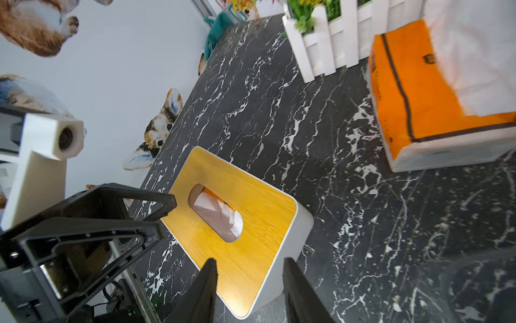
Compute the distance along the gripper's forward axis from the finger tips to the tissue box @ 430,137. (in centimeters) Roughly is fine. 10 centimeters
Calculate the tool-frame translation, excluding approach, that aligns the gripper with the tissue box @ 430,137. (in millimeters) 167 millimeters to the right, 33 millimeters up
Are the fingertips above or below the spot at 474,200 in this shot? below
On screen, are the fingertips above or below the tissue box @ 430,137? below
